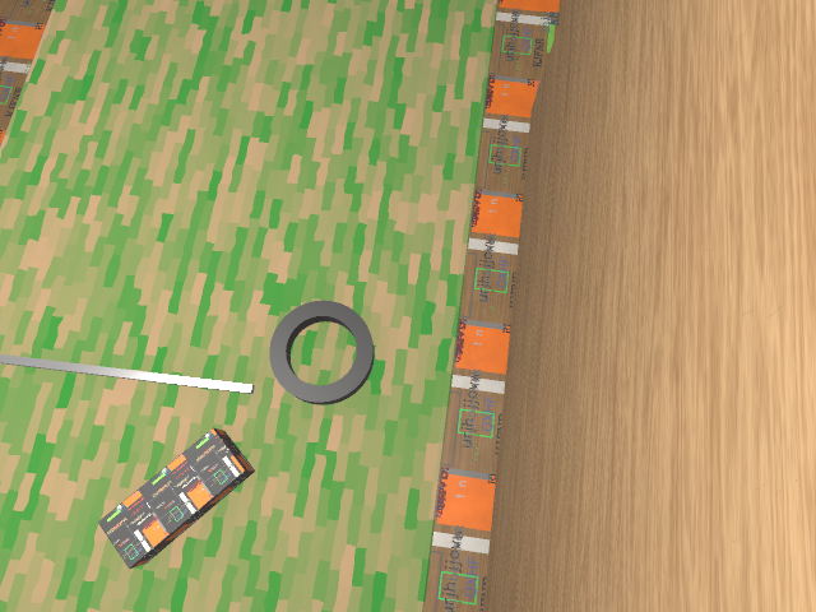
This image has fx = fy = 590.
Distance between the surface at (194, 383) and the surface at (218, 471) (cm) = 11
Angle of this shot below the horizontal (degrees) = 74
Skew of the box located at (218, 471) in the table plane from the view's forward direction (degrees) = 51
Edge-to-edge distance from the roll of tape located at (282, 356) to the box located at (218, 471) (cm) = 8
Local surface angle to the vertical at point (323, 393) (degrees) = 90
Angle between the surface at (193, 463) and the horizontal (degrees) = 0
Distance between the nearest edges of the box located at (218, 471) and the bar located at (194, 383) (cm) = 4
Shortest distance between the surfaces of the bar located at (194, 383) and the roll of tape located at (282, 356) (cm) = 3
